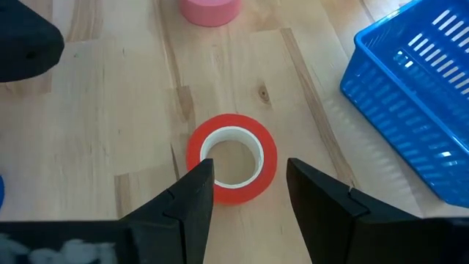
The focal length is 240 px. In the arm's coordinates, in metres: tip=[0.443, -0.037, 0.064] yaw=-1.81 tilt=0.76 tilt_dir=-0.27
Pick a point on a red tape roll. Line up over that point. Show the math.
Red tape roll: pixel (231, 155)
Going straight down, the gripper lands at: (247, 189)
Error right in the image: about -0.010 m
Error up in the image: about 0.028 m
Image right, in the arm's axes = (cos(yaw), sin(yaw)) = (cos(-1.81), sin(-1.81)) = (-0.237, -0.972)
Image up, in the arm's axes = (-sin(yaw), cos(yaw)) = (0.972, -0.237)
Move = error right * image right + error up * image up = -0.010 * (-0.237, -0.972) + 0.028 * (0.972, -0.237) = (0.030, 0.003) m
Goal = tip + move = (0.443, -0.037) + (0.030, 0.003) = (0.473, -0.034) m
Distance to move = sqrt(0.030^2 + 0.003^2) = 0.030 m
Lined up before moving (within 0.02 m)? 0.030 >= 0.02, so no
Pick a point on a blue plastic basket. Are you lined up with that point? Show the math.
Blue plastic basket: pixel (418, 103)
Going straight down, the gripper lands at: (247, 189)
Error right in the image: about 0.107 m
Error up in the image: about 0.049 m
Image right, in the arm's axes = (cos(yaw), sin(yaw)) = (cos(-1.81), sin(-1.81)) = (-0.237, -0.972)
Image up, in the arm's axes = (-sin(yaw), cos(yaw)) = (0.972, -0.237)
Move = error right * image right + error up * image up = 0.107 * (-0.237, -0.972) + 0.049 * (0.972, -0.237) = (0.022, -0.116) m
Goal = tip + move = (0.443, -0.037) + (0.022, -0.116) = (0.465, -0.153) m
Distance to move = sqrt(0.022^2 + (-0.116)^2) = 0.118 m
Lined up (within 0.02 m)? 0.118 >= 0.02, so no
